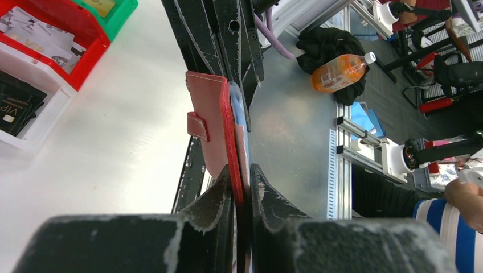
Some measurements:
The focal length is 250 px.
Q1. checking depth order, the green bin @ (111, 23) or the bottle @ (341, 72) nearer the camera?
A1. The green bin

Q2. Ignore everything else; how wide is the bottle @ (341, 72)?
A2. 9.6cm

